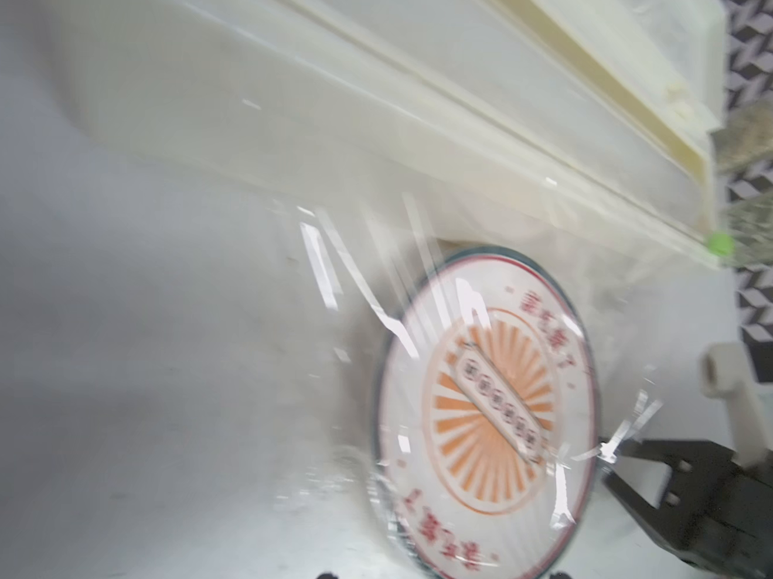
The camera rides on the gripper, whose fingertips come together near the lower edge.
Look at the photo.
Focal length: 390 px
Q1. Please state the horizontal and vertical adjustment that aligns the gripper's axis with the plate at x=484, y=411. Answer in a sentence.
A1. To line the gripper up with the plate at x=484, y=411 in its own frame, it should move 4.6 centimeters to the right and 4.5 centimeters down.

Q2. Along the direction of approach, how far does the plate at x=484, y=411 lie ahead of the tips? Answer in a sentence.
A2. The fingertips would come level with the plate at x=484, y=411 after a forward move of 12.5 centimeters.

